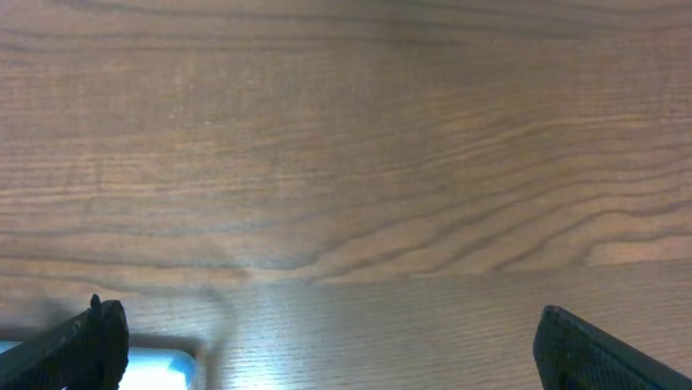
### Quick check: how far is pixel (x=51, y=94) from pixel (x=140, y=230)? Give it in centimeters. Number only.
13

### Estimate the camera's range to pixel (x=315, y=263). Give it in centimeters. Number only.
33

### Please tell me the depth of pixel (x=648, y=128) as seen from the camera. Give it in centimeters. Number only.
36

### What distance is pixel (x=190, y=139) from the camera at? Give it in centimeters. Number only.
33

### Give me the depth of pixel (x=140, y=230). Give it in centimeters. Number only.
32

